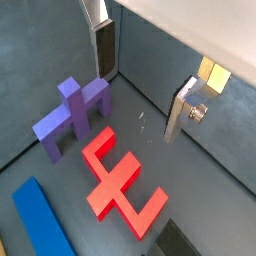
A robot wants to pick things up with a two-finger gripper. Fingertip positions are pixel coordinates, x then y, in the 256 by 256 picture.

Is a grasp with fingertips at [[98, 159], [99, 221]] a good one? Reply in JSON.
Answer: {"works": false, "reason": "finger_hits_object"}

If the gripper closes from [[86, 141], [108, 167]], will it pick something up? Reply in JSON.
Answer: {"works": false, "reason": "blocked"}

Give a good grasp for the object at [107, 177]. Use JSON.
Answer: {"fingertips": [[81, 213], [114, 164]]}

